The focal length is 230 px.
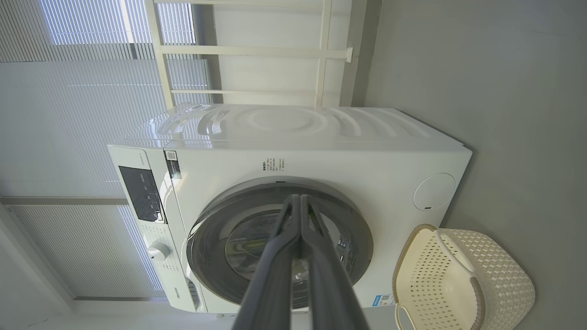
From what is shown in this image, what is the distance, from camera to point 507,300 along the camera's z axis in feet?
1.103

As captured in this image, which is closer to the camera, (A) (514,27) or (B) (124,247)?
(A) (514,27)

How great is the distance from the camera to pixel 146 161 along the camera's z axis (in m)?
0.451

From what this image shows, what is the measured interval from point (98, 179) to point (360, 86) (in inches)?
70.12

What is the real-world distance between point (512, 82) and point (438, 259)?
446 millimetres

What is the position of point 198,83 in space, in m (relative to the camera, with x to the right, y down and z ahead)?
(-0.479, -0.402, 1.143)

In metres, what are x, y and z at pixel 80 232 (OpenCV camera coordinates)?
(-1.694, 0.550, 1.739)

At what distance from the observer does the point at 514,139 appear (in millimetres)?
412

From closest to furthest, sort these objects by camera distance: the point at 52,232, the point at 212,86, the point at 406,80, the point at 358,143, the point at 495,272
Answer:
the point at 495,272, the point at 358,143, the point at 406,80, the point at 212,86, the point at 52,232

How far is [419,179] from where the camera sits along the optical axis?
520 millimetres

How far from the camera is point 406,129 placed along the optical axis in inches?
22.81

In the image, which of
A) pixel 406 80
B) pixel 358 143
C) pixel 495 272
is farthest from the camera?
pixel 406 80

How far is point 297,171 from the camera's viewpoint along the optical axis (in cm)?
49.1

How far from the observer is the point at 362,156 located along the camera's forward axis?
1.558 feet

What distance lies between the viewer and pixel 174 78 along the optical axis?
3.690 ft

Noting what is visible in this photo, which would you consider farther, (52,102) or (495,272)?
(52,102)

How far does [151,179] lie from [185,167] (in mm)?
84

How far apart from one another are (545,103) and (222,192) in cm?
61.4

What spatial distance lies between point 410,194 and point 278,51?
869mm

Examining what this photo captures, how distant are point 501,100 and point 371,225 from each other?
38.3cm

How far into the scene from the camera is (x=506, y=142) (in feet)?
1.409

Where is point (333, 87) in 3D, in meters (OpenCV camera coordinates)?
(0.208, -0.393, 1.186)

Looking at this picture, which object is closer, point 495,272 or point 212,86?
point 495,272
